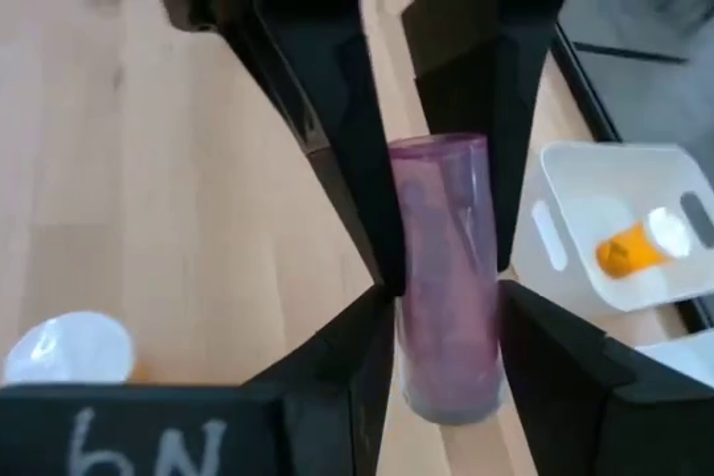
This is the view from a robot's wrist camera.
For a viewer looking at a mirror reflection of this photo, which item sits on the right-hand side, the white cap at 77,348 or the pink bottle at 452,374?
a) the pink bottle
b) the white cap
b
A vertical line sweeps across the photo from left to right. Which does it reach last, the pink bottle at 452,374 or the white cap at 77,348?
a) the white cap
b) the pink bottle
b
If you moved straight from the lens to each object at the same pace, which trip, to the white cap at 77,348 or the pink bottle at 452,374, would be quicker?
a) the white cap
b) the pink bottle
b
